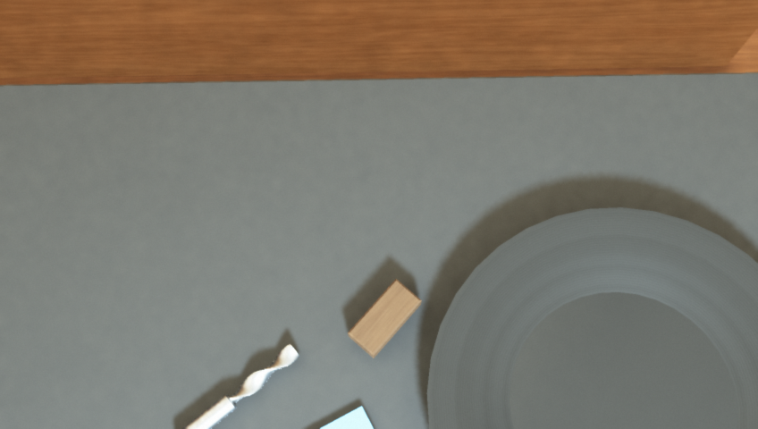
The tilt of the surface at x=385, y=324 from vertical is 90°.
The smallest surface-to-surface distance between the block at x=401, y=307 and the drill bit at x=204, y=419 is 3 centimetres.
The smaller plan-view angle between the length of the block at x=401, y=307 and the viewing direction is 42°.
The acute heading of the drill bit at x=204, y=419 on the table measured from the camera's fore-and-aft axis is 52°.
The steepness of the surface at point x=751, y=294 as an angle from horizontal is 19°.
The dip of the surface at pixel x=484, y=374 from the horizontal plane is 19°.
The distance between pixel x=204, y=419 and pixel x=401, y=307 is 14 centimetres.
